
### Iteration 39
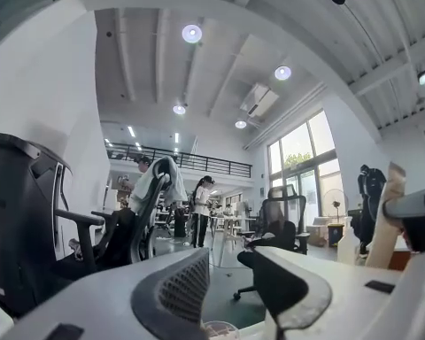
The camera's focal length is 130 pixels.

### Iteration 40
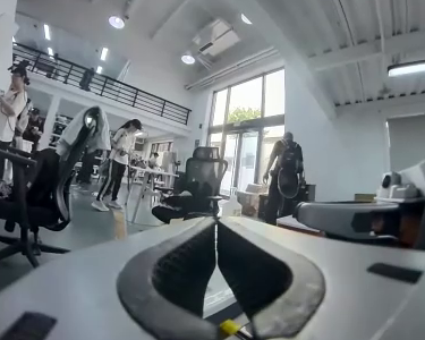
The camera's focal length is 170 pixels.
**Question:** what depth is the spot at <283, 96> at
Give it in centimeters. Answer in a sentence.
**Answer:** From where the picture was taken, the spot at <283, 96> is about 444 cm away.

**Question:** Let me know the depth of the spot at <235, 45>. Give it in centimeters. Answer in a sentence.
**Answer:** The camera is separated from the spot at <235, 45> by 489 cm.

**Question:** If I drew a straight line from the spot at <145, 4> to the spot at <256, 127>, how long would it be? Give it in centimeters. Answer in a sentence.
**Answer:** The distance from the spot at <145, 4> to the spot at <256, 127> is 551 cm.

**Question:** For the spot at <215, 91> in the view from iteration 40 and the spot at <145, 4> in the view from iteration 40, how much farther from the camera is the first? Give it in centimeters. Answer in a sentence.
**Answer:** Measured from the camera, the spot at <215, 91> in the view from iteration 40 sits behind the spot at <145, 4> in the view from iteration 40 by 244 cm.

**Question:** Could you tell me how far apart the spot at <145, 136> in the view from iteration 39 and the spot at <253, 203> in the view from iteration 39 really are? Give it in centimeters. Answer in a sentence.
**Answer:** The estimated distance from the spot at <253, 203> in the view from iteration 39 to the spot at <145, 136> in the view from iteration 39 is 621 cm.

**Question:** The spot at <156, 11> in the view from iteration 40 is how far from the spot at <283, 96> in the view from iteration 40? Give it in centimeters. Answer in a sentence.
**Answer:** The distance separating the spot at <283, 96> in the view from iteration 40 and the spot at <156, 11> in the view from iteration 40 is roughly 513 cm.

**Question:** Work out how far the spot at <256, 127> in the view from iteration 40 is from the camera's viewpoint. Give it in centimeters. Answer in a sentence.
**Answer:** Measured from the camera, the spot at <256, 127> in the view from iteration 40 is 502 cm away.

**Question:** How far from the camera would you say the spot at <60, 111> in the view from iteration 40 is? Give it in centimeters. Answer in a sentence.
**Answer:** The spot at <60, 111> in the view from iteration 40 lies at roughly 423 cm from the camera.

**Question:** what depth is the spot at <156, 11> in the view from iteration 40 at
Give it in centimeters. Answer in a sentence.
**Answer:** The image puts the spot at <156, 11> in the view from iteration 40 at a depth of 398 cm.

